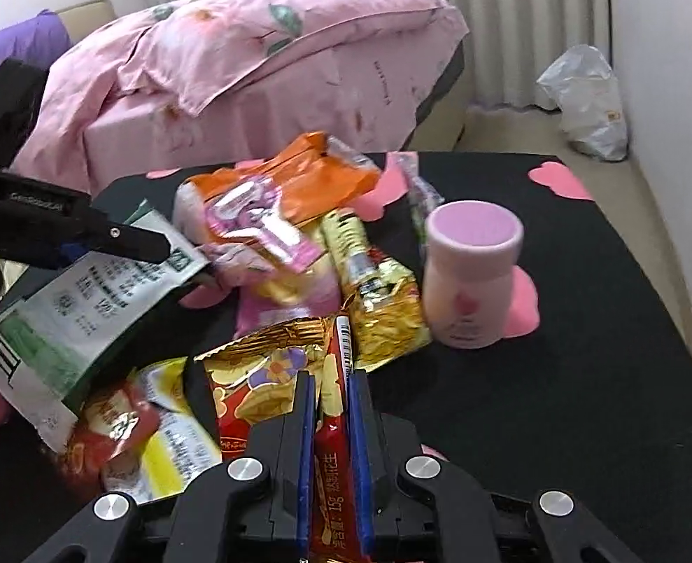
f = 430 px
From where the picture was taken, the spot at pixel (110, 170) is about 632 mm away.
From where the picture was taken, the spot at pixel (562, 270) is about 275 mm away.
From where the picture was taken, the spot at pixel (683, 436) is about 160 mm away.
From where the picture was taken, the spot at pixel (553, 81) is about 1428 mm away.
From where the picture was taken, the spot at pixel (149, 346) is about 252 mm away.
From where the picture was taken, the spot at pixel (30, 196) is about 161 mm away.
